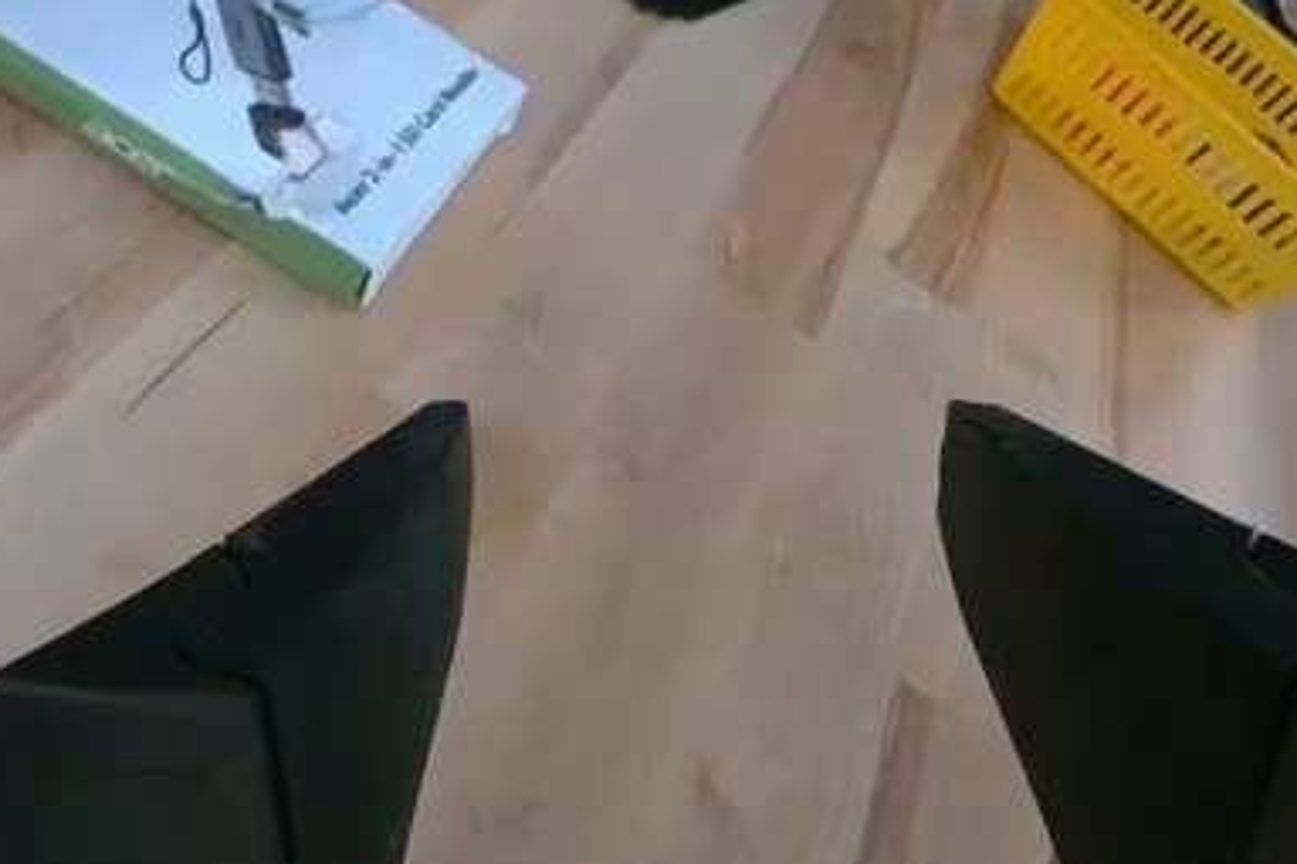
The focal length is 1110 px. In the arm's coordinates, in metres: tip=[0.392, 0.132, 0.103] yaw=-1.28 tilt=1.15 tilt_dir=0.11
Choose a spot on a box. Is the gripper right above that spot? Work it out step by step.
Box: at (143, 8)
Where the gripper would land: (435, 807)
Offset right in the image ~ -0.093 m
Offset up in the image ~ 0.149 m
Image right, in the arm's axes = (cos(yaw), sin(yaw)) = (cos(-1.28), sin(-1.28)) = (0.287, -0.958)
Image up, in the arm's axes = (-sin(yaw), cos(yaw)) = (0.958, 0.287)
Move = offset right * image right + offset up * image up = -0.093 * (0.287, -0.958) + 0.149 * (0.958, 0.287) = (0.116, 0.132) m
Goal = tip + move = (0.392, 0.132) + (0.116, 0.132) = (0.508, 0.264) m
Distance to move = sqrt(0.116**2 + 0.132**2) = 0.176 m
Lined up (within 0.02 m)? 0.176 >= 0.02, so no
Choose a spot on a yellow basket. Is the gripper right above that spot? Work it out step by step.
Yellow basket: at (1197, 120)
Where the gripper would land: (435, 807)
Offset right in the image ~ 0.229 m
Offset up in the image ~ 0.239 m
Image right, in the arm's axes = (cos(yaw), sin(yaw)) = (cos(-1.28), sin(-1.28)) = (0.287, -0.958)
Image up, in the arm's axes = (-sin(yaw), cos(yaw)) = (0.958, 0.287)
Move = offset right * image right + offset up * image up = 0.229 * (0.287, -0.958) + 0.239 * (0.958, 0.287) = (0.295, -0.151) m
Goal = tip + move = (0.392, 0.132) + (0.295, -0.151) = (0.687, -0.019) m
Distance to move = sqrt(0.295**2 + (-0.151)**2) = 0.331 m
Lined up (within 0.02 m)? 0.331 >= 0.02, so no
